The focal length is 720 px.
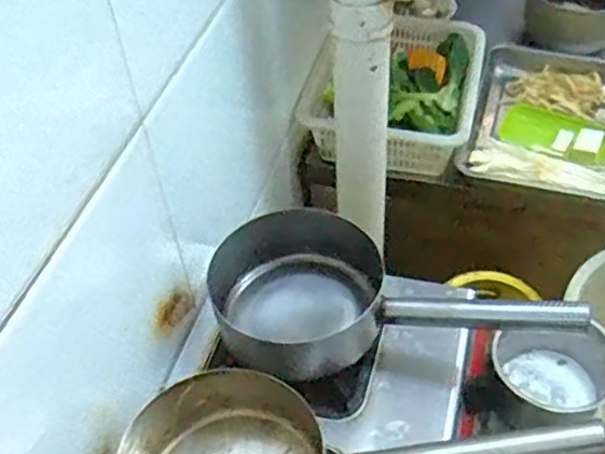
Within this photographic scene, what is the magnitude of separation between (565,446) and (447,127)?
801mm

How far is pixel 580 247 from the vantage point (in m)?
1.200

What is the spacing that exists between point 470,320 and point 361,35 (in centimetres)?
39.0

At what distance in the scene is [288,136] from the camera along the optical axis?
3.808 feet

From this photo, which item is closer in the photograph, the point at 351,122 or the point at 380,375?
the point at 380,375

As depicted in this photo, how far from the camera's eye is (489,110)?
1.302 m

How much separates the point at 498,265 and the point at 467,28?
1.408ft

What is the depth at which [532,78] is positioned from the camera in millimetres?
1335

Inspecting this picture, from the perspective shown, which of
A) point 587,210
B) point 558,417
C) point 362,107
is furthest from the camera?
point 587,210

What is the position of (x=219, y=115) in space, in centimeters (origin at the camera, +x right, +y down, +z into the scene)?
(-11.6, -15.6, 107.8)

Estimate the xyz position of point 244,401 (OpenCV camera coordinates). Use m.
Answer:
(-0.059, 0.180, 0.739)

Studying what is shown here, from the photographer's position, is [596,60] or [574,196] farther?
[596,60]

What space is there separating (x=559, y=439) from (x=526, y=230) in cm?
69.2

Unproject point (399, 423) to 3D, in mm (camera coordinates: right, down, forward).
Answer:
(103, 209, 749)

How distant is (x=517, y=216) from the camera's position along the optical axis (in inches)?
46.68

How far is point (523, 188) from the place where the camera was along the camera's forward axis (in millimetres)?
1140

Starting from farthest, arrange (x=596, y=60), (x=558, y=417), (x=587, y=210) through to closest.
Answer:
(x=596, y=60), (x=587, y=210), (x=558, y=417)

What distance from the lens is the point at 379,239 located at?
1.221m

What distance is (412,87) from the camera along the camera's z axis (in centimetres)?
129.6

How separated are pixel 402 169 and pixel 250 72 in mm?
281

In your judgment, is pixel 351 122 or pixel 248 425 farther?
pixel 351 122

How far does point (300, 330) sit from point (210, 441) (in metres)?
0.158

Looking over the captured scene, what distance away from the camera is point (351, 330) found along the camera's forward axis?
0.749m
